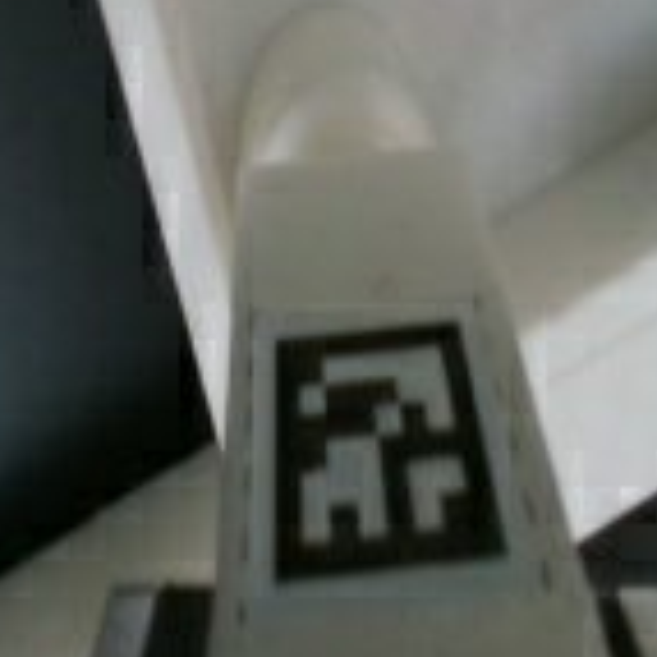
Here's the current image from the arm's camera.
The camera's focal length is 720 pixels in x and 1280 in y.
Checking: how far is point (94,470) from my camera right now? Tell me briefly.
The z-distance from the camera to point (94,470) is 0.145 m.
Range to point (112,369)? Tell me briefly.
The depth of point (112,369) is 0.140 m.
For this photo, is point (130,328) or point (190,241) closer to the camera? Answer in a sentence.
Looking at point (130,328) and point (190,241), what sits nearer the lens is point (190,241).
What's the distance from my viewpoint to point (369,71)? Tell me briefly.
Point (369,71) is at a depth of 0.112 m.
